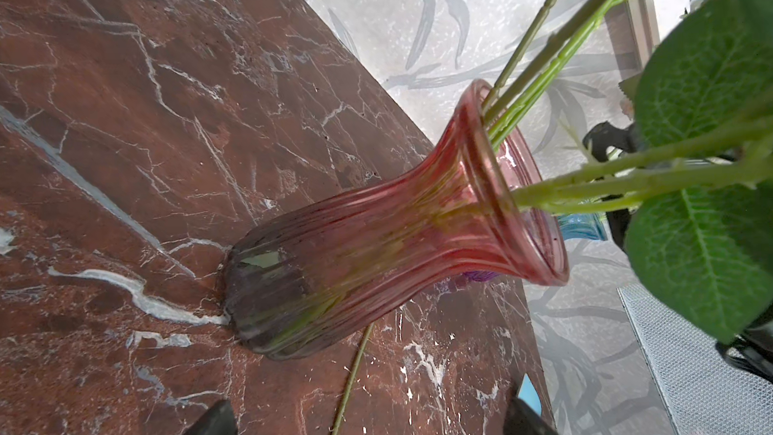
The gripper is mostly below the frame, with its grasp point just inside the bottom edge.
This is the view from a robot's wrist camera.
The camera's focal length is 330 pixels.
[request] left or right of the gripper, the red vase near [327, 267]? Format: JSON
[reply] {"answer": "left"}
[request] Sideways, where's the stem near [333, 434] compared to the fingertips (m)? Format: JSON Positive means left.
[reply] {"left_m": 0.028}
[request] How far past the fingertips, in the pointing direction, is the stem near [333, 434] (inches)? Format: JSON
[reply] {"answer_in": 4.6}
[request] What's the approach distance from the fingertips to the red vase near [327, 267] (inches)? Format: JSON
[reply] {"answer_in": 4.0}
